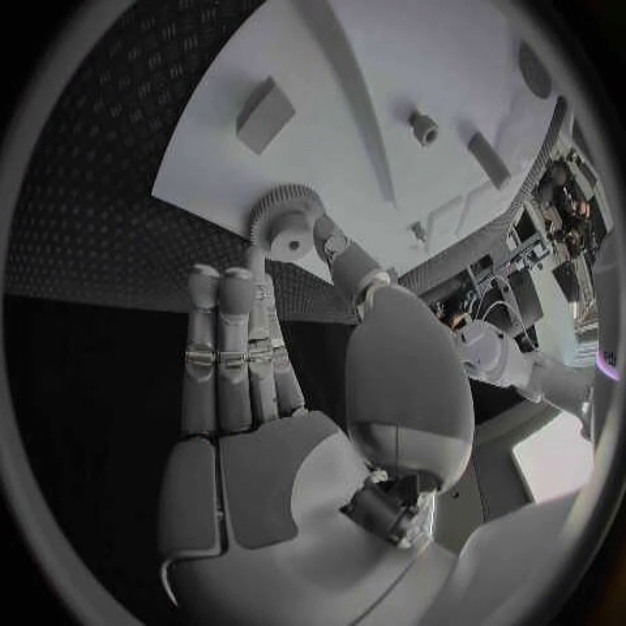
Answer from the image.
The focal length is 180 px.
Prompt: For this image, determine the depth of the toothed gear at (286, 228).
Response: about 4.3 inches

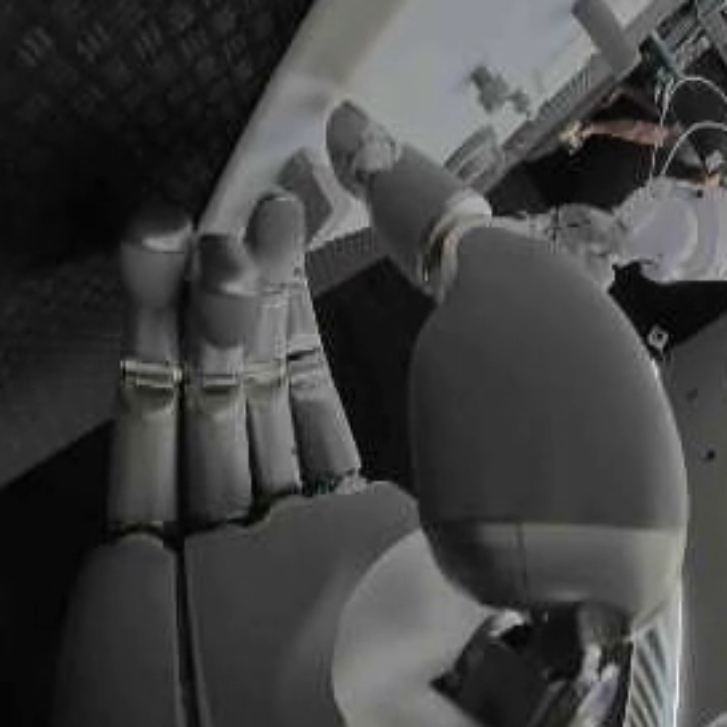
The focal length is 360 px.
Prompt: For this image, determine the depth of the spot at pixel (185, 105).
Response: about 3.0 inches

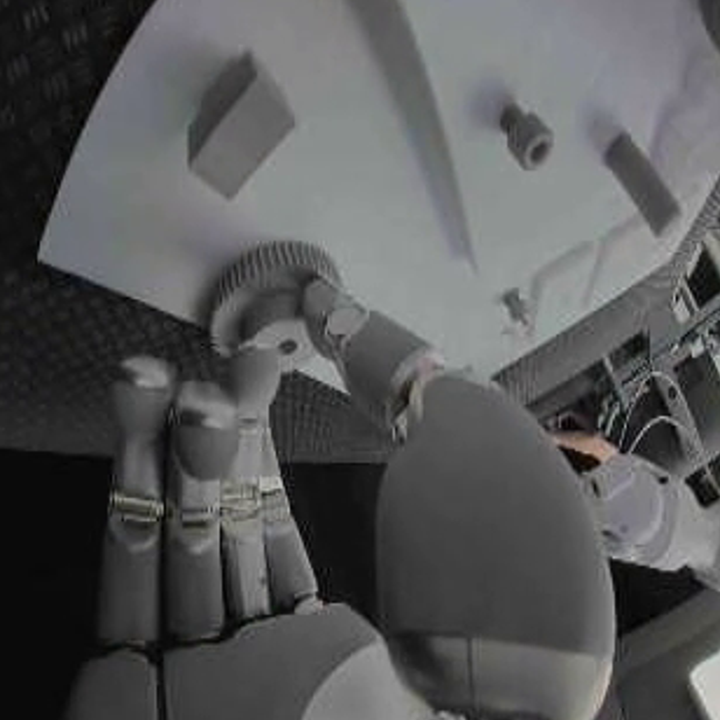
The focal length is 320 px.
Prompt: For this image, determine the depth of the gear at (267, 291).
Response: about 4.7 inches

